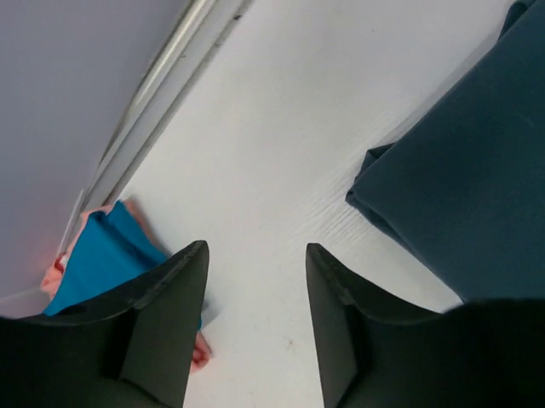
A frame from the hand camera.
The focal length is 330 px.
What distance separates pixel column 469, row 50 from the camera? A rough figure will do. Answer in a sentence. Pixel column 469, row 50 sits about 260 millimeters away.
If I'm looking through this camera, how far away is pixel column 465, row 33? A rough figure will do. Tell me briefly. About 260 millimeters.
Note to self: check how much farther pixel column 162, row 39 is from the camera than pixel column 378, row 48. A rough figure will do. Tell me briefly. Roughly 70 millimeters.
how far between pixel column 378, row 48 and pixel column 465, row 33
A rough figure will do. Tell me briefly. Just about 66 millimeters.
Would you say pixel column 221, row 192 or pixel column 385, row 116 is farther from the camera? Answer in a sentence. Pixel column 221, row 192 is more distant.
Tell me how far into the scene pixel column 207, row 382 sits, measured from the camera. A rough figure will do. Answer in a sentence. That's 434 millimeters.
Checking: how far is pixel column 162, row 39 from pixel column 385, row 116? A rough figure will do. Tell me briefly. About 250 millimeters.
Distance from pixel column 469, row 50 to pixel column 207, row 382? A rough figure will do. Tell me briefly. roughly 461 millimeters
